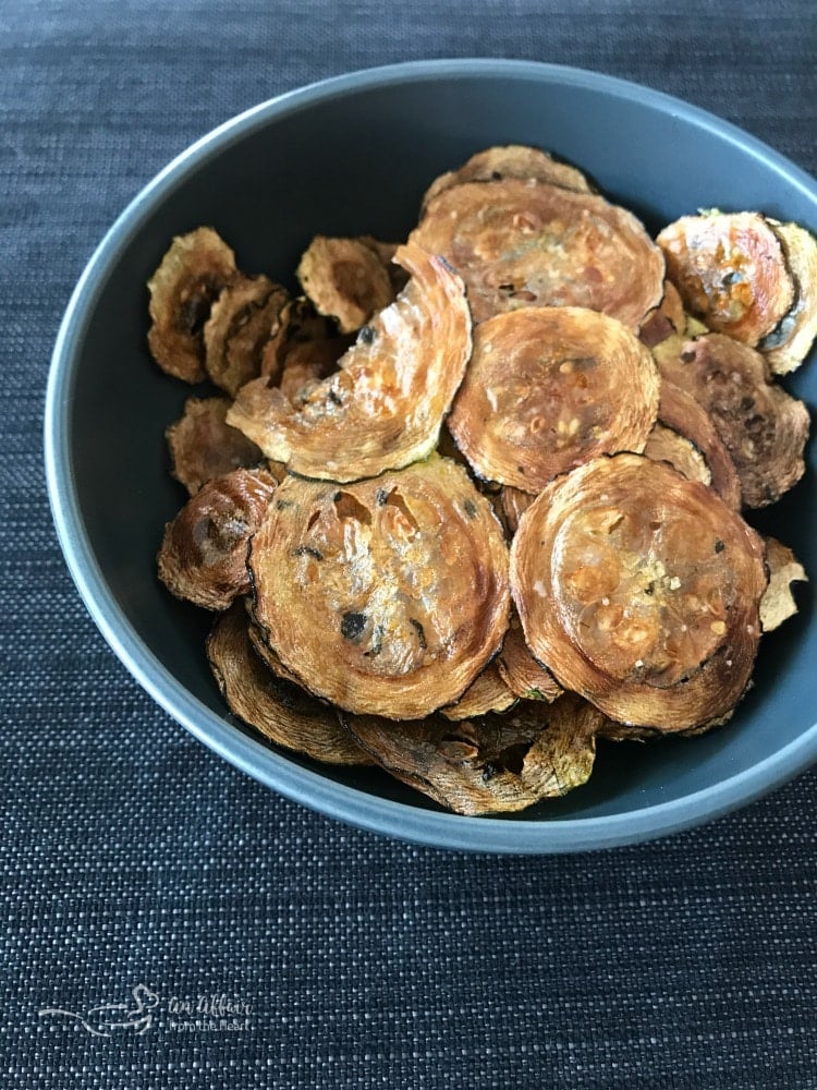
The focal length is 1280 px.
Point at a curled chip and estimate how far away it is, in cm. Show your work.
Location: (639, 591)
Opposite edges: (561, 477), (724, 713)
Apparent size = sqrt((724 - 561)**2 + (713 - 477)**2) = 287 px
Physical size ~ 4.9 cm
Depth = focal length * physical size / apparent size = 1280 * 4.9 / 287 = 21.9 cm
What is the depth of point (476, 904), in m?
0.231
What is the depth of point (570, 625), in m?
0.215
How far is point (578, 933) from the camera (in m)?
0.229
